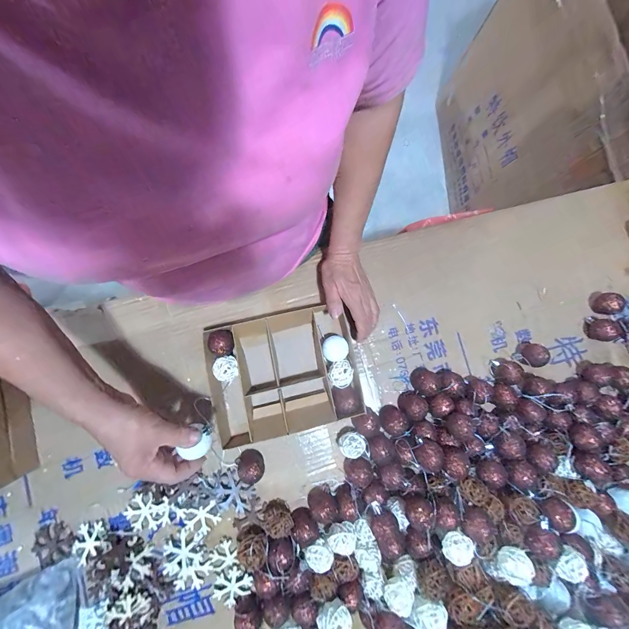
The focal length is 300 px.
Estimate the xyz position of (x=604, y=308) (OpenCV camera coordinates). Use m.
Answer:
(0.462, -0.010, 0.473)

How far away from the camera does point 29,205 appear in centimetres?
16.8

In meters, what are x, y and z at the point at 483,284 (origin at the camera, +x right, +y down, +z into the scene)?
(0.361, -0.065, 0.632)

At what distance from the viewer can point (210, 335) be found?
421 mm

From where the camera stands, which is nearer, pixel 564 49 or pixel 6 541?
pixel 6 541

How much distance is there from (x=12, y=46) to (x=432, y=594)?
591 mm

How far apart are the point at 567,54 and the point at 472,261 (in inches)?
21.71

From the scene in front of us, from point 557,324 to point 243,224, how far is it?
0.559 m

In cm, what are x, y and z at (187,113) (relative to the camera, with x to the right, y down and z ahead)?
(-6.8, -10.7, 15.8)

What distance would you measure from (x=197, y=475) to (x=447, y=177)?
1396 millimetres

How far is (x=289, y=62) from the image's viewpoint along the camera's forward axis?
170mm

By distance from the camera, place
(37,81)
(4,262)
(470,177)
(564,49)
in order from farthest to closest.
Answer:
(470,177)
(564,49)
(4,262)
(37,81)

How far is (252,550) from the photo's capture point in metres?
0.392

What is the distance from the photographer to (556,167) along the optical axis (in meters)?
0.784

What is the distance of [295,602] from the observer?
39.2 cm

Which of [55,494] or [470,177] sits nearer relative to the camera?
[55,494]

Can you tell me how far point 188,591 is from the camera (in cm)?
40.9

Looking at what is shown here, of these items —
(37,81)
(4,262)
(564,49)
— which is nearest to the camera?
(37,81)

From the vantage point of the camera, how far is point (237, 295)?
43.2 centimetres

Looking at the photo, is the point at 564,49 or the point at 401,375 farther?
the point at 564,49

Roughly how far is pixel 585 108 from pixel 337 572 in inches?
41.24

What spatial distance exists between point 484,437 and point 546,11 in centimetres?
105.2

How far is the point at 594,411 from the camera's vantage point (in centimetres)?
44.3
